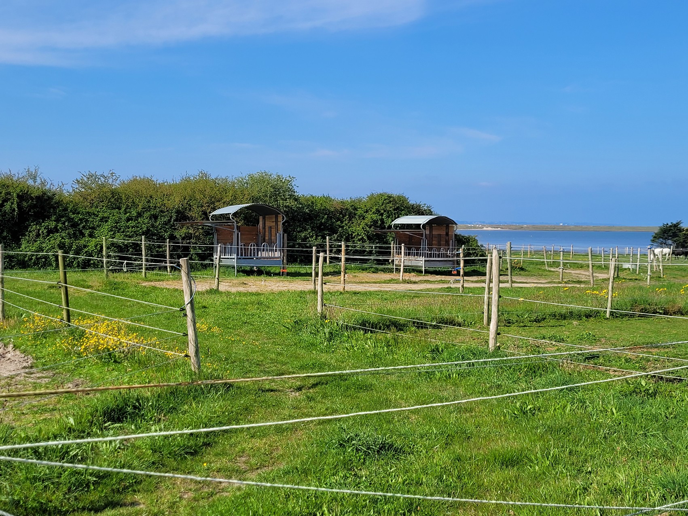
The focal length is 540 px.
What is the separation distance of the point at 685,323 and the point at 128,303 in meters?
13.7

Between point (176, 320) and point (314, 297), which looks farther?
point (314, 297)

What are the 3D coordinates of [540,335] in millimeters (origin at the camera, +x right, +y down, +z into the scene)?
(3935, 1539, 10852)

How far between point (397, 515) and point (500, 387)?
11.3ft

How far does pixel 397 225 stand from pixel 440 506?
28.4 metres

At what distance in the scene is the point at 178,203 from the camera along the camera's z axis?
2841 cm

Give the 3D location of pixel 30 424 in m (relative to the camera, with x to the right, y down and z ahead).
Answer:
(-3.17, 1.68, 5.48)

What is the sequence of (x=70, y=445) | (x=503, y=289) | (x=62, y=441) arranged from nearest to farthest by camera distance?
(x=62, y=441)
(x=70, y=445)
(x=503, y=289)

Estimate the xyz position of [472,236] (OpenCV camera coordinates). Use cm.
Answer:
(853, -144, 3612)

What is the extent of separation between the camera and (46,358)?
8.09 metres

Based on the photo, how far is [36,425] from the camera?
536 centimetres

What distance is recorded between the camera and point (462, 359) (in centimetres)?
819

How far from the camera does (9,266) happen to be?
23.2 meters

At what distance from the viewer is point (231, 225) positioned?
25.1 m

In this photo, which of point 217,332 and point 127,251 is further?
point 127,251

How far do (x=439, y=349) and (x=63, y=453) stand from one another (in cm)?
588

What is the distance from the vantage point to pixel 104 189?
28328 millimetres

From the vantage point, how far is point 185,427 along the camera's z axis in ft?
17.5

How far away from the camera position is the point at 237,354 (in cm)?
862

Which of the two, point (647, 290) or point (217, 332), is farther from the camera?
point (647, 290)

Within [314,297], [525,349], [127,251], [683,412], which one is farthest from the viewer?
[127,251]

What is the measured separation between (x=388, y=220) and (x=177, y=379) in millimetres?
27370

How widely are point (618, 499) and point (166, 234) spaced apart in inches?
981
